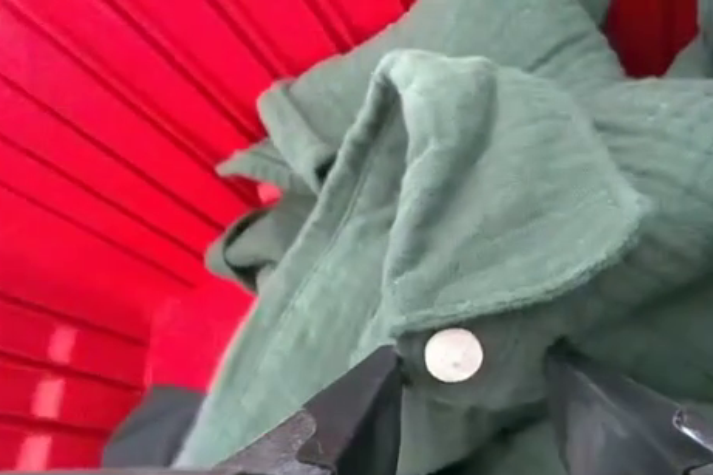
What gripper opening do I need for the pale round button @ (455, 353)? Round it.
1 centimetre

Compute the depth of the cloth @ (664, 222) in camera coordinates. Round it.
8 centimetres

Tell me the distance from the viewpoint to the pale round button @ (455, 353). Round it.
9 centimetres

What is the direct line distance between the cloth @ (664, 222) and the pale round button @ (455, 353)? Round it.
4 centimetres

